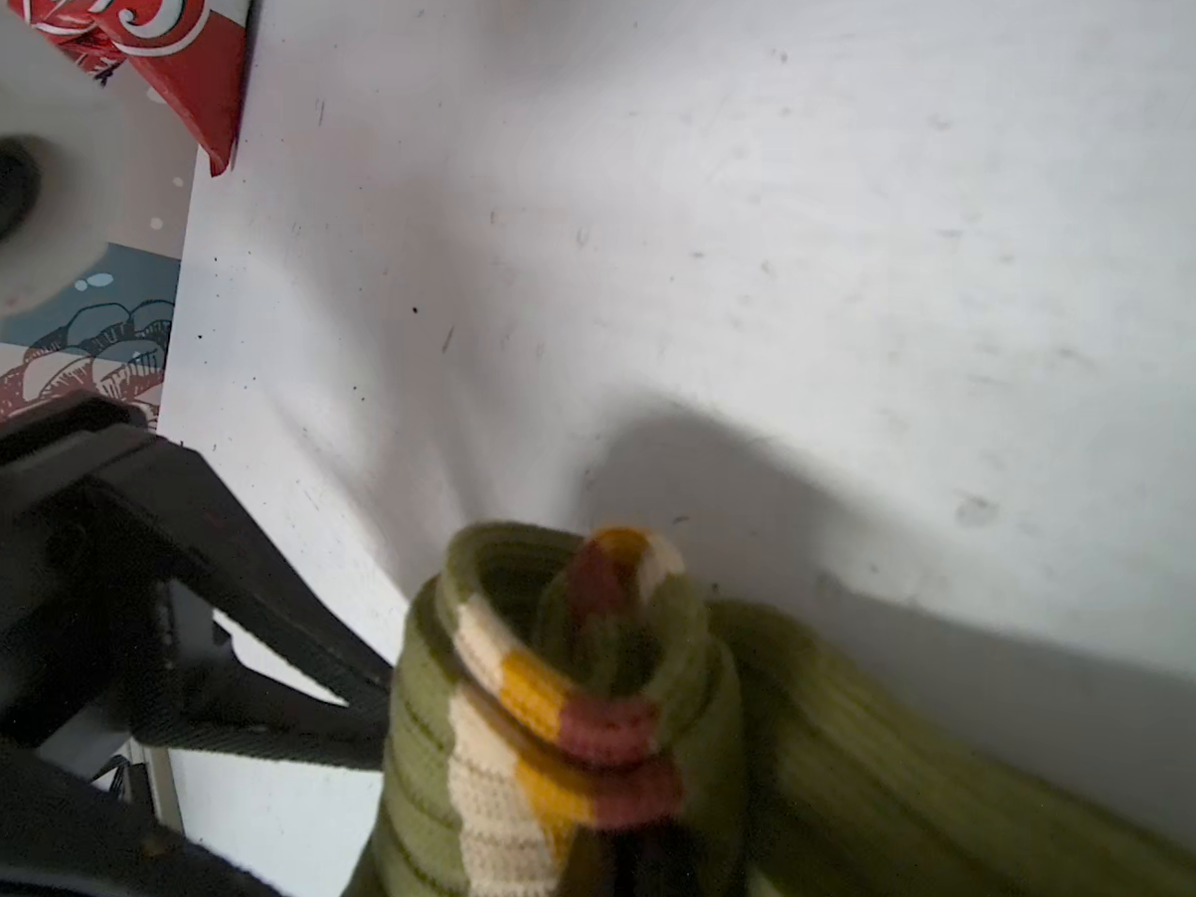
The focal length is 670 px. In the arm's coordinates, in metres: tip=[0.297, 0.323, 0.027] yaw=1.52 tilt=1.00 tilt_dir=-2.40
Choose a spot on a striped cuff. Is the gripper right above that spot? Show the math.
Striped cuff: at (587, 762)
Going straight down, the gripper lands at: (622, 842)
Gap right in the picture: about 0.010 m (measured in the arm's xy plane; from this camera angle, the point appears left of the landing spot)
Gap up in the picture: about 0.015 m
Picture right, in the arm's axes = (cos(yaw), sin(yaw)) = (cos(1.52), sin(1.52)) = (0.051, 0.999)
Picture up, in the arm's axes = (-sin(yaw), cos(yaw)) = (-0.999, 0.051)
Move = gap right * picture right + gap up * picture up = 0.010 * (0.051, 0.999) + 0.015 * (-0.999, 0.051) = (-0.014, 0.011) m
Goal = tip + move = (0.297, 0.323) + (-0.014, 0.011) = (0.283, 0.334) m
Length of the move = sqrt((-0.014)^2 + 0.011^2) = 0.018 m
Lined up (within 0.02 m)? 0.018 < 0.02, so yes
